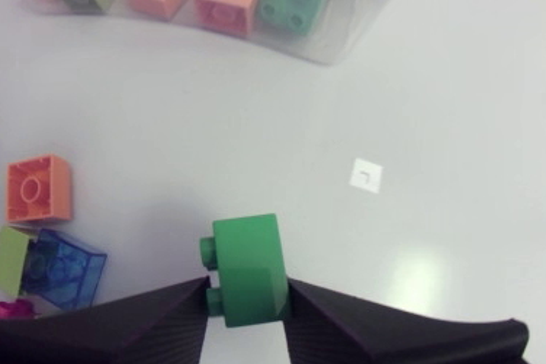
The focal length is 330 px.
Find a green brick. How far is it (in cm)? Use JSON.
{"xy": [250, 264], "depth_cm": 9.8}
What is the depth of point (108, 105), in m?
0.170
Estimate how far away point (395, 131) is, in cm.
16.9
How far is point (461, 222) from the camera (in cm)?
16.0
